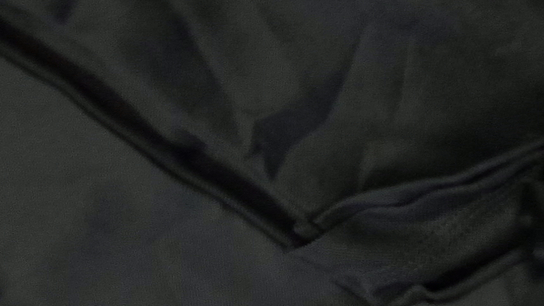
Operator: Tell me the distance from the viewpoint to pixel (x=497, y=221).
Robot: Maybe 0.215m.
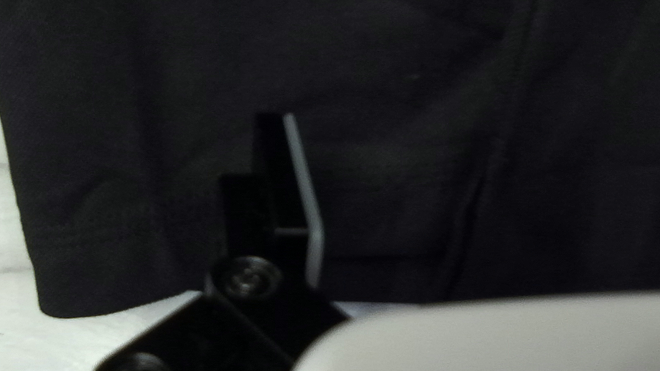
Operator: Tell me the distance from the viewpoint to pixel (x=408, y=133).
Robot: Maybe 0.191m.
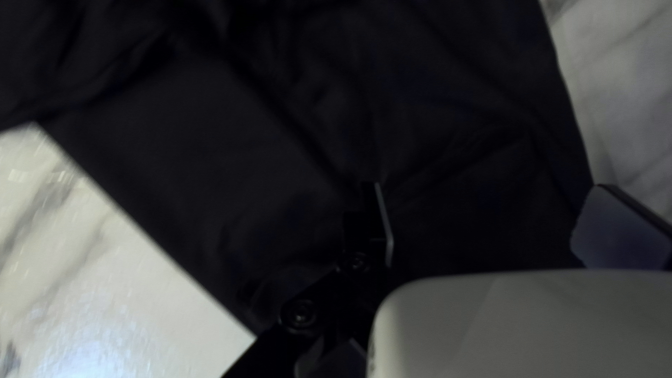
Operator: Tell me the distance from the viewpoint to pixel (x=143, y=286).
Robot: Maybe 0.240m.
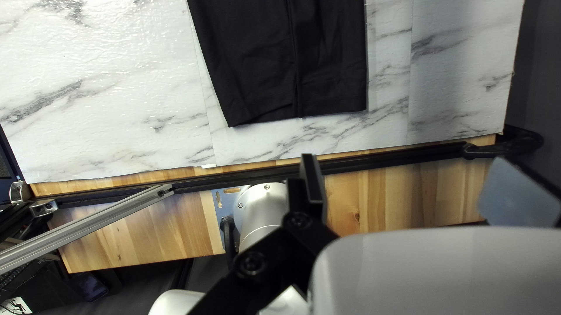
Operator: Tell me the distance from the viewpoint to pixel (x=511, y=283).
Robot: Maybe 0.065m.
